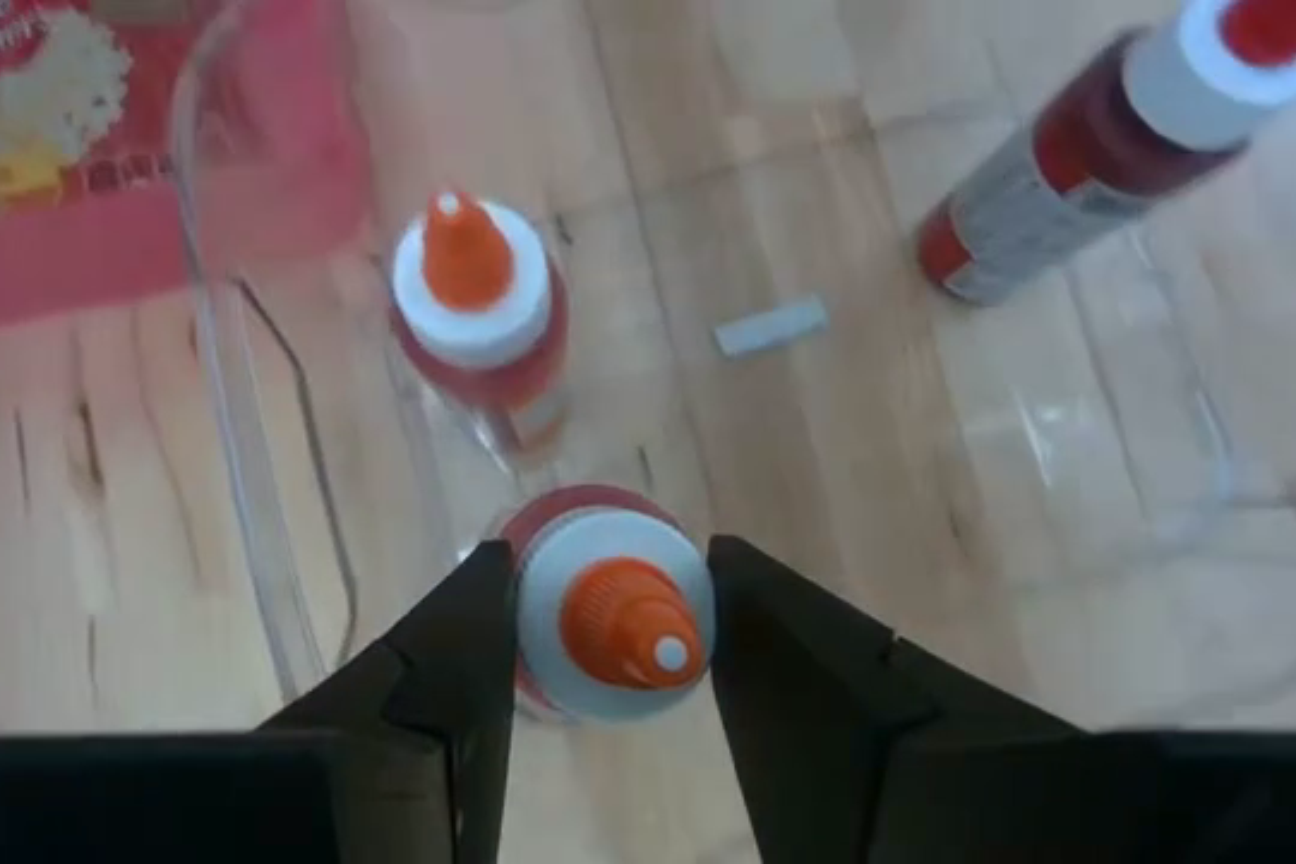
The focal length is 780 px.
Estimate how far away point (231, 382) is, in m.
0.235
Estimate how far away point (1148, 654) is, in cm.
21.8
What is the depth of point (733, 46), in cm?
25.1
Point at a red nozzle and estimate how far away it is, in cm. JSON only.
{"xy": [1270, 49], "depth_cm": 13.6}
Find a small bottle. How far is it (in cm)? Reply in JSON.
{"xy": [1153, 118], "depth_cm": 15.1}
